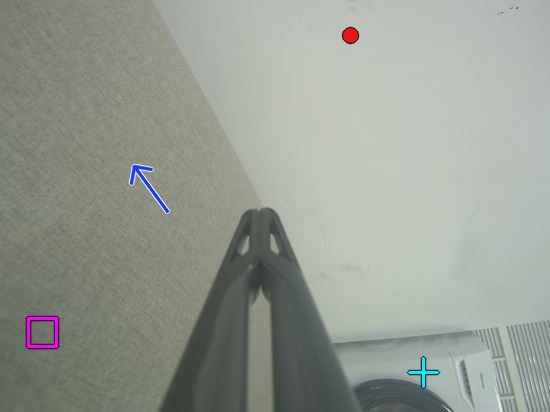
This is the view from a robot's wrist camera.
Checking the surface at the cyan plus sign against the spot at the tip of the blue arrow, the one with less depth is the spot at the tip of the blue arrow.
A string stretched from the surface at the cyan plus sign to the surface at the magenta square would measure 130 cm.
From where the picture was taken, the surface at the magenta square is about 14 cm away.
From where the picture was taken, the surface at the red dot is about 51 cm away.
